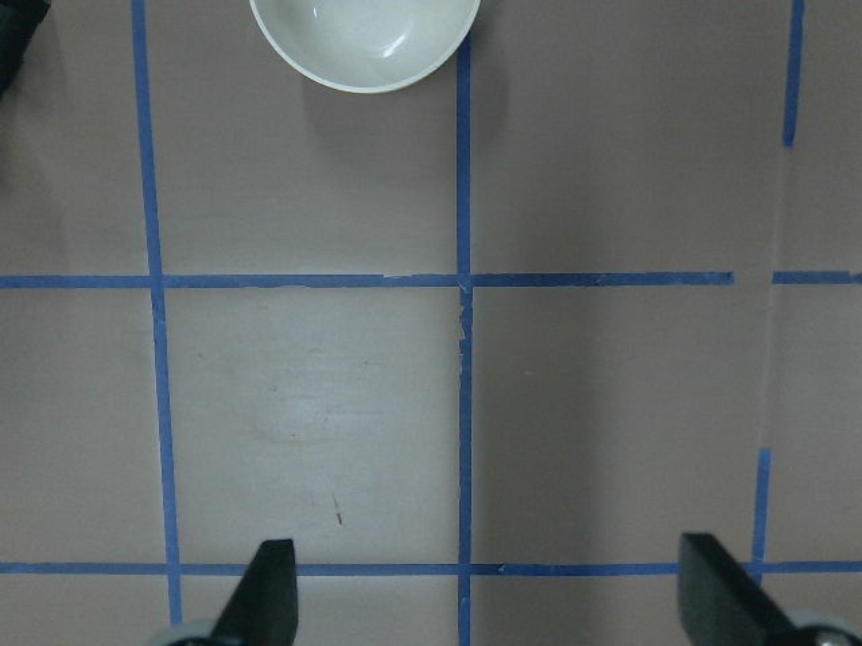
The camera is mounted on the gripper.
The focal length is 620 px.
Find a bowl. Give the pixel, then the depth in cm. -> x=367, y=38, 46 cm
